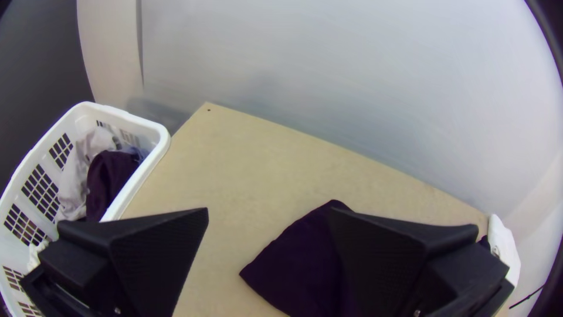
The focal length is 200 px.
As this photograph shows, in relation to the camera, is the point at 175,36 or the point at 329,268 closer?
the point at 329,268

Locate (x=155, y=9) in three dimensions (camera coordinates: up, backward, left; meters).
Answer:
(0.469, -0.413, 0.344)

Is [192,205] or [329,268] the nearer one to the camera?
[329,268]

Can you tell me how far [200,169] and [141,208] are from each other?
11.7cm

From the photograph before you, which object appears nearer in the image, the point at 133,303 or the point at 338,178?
the point at 133,303

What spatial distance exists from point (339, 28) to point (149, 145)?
48.0cm

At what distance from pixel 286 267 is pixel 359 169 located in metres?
0.255

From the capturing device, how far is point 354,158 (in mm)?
409

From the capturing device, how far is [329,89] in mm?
464

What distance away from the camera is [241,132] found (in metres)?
0.397

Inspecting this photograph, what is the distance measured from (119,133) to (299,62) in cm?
46.9

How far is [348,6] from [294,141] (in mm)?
328

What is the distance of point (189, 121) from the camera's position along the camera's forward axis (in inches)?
15.48

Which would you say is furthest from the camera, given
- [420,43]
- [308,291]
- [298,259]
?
[420,43]

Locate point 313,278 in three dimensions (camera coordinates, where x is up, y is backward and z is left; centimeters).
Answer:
(-15.5, -23.3, -6.2)

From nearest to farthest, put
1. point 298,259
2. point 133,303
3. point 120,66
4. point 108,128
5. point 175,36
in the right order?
1. point 133,303
2. point 298,259
3. point 108,128
4. point 175,36
5. point 120,66

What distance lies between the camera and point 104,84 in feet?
2.329

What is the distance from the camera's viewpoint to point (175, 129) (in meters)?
0.739

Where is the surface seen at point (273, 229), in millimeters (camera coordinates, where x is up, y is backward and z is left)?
(-96, -276, -9)

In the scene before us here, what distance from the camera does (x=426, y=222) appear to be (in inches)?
12.72

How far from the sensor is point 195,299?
192 mm

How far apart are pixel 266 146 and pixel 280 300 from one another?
0.266 metres

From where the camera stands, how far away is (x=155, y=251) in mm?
58
